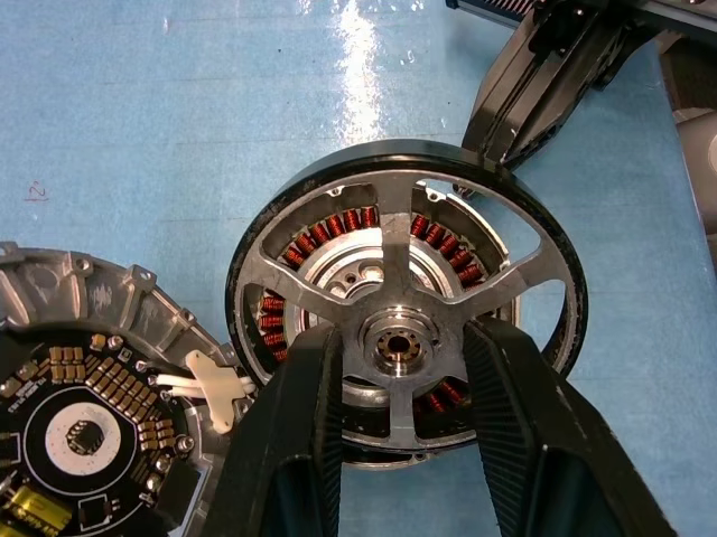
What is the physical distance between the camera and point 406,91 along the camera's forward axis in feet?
0.632

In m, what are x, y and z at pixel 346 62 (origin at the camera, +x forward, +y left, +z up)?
(0.196, 0.007, 0.096)

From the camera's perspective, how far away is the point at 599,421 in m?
0.065

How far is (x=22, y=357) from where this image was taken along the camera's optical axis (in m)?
0.091

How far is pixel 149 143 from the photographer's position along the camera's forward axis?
190mm

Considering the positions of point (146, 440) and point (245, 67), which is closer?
point (146, 440)

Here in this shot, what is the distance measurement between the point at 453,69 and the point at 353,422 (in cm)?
16.1

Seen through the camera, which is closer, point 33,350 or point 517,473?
point 517,473

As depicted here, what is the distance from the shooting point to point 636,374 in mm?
164

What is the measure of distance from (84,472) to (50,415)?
0.015m

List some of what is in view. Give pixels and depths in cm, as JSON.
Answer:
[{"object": "spoked rotor", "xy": [402, 337], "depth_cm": 9.9}, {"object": "lid", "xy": [91, 415], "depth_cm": 9.7}]

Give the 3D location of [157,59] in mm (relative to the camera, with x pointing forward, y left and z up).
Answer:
(199, 95, 100)

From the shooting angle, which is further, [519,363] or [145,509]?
[145,509]

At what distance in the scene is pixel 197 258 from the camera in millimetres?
179

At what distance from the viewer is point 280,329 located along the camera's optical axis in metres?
0.112

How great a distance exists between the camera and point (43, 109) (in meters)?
0.195

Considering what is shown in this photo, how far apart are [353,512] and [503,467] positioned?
0.105 meters

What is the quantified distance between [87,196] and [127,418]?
0.126 m
